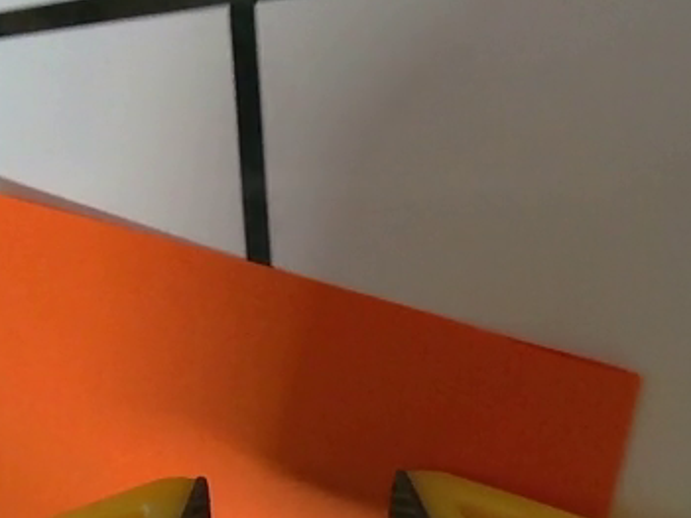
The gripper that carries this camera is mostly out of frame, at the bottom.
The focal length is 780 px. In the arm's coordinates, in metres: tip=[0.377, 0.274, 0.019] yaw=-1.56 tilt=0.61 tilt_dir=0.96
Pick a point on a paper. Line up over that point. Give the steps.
Paper: pixel (249, 359)
Where the gripper would land: (329, 490)
Gap right in the image ≈ -0.012 m
Gap up in the image ≈ 0.016 m
Image right, in the arm's axes = (cos(yaw), sin(yaw)) = (cos(-1.56), sin(-1.56)) = (0.011, -1.000)
Image up, in the arm's axes = (-sin(yaw), cos(yaw)) = (1.000, 0.011)
Move = gap right × image right + gap up × image up = -0.012 × (0.011, -1.000) + 0.016 × (1.000, 0.011) = (0.016, 0.012) m
New position = tip + move = (0.377, 0.274) + (0.016, 0.012) = (0.393, 0.286) m
Distance to move = √(0.016² + 0.012²) = 0.02000 m
Lined up to begin with (within 0.02 m)? 0.02000 ≥ 0.02, so no
